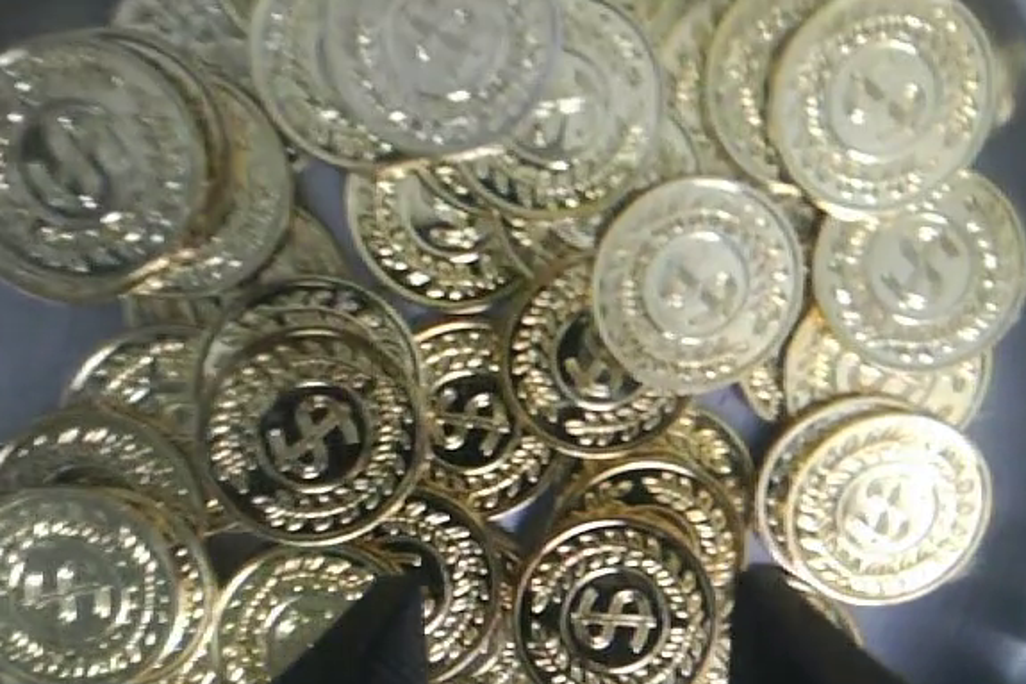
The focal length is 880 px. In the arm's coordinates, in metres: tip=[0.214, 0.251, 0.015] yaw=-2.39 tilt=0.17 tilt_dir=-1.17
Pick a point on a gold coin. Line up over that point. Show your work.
Gold coin: at (889, 499)
Spot straight below the gripper: (566, 570)
Error right in the image ≈ 0.053 m
Error up in the image ≈ 0.012 m
Image right, in the arm's axes = (cos(yaw), sin(yaw)) = (cos(-2.39), sin(-2.39)) = (-0.731, -0.683)
Image up, in the arm's axes = (-sin(yaw), cos(yaw)) = (0.683, -0.731)
Move = error right · image right + error up · image up = 0.053 · (-0.731, -0.683) + 0.012 · (0.683, -0.731) = (-0.031, -0.045) m
New position = tip + move = (0.214, 0.251) + (-0.031, -0.045) = (0.183, 0.206) m
Length of the move = √((-0.031)² + (-0.045)²) = 0.055 m
Lined up before moving (within 0.02 m)? 0.055 ≥ 0.02, so no
